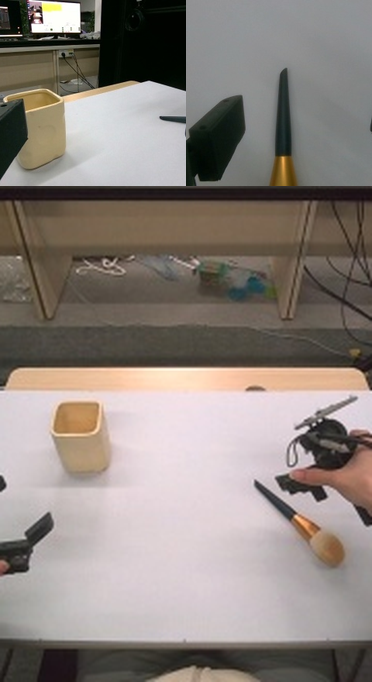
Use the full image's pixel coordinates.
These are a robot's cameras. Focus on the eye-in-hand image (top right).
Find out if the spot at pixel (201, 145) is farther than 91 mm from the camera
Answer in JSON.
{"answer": false}
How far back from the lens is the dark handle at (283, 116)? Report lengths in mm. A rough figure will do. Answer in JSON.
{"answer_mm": 180}
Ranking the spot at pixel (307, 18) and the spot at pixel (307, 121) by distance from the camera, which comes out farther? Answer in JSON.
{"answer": "spot at pixel (307, 18)"}
